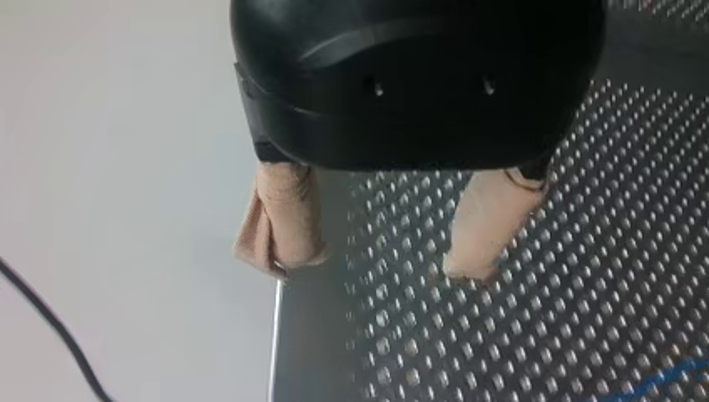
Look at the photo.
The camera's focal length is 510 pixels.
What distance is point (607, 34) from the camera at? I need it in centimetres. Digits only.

58.0

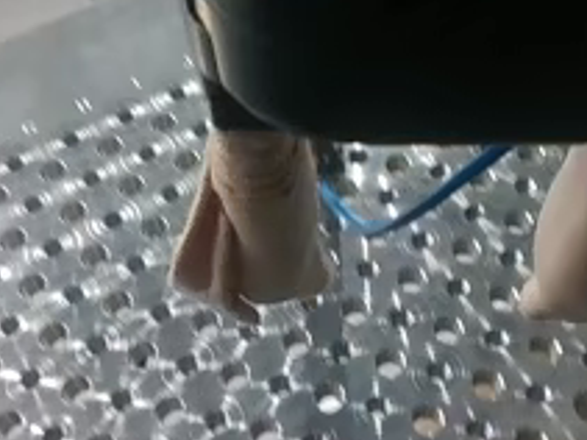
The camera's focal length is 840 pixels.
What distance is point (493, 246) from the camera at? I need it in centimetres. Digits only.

25.8

